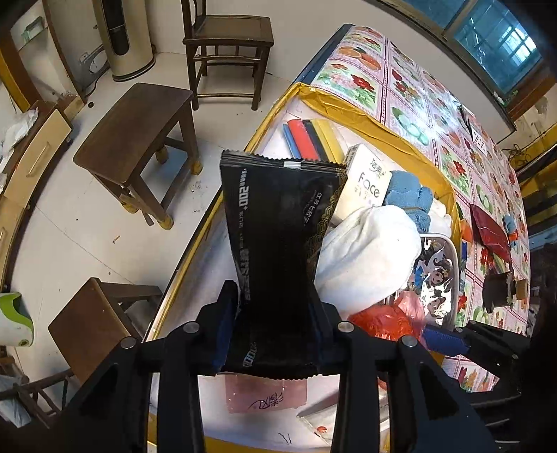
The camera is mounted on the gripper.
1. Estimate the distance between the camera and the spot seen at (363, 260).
132mm.
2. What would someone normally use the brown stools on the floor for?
They are used for sitting on.
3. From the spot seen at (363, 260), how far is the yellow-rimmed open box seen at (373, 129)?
144mm.
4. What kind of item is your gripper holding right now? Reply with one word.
Packet
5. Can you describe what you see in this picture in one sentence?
A black gripper holds a shiny black packet above a yellow-edged white container of assorted items, with a flower-and-fruit patterned surface on the right and brown stools on a tiled floor to the left.
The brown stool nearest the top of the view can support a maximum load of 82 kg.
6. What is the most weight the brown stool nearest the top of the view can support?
82 kg
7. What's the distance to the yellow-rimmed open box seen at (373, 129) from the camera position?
195mm.
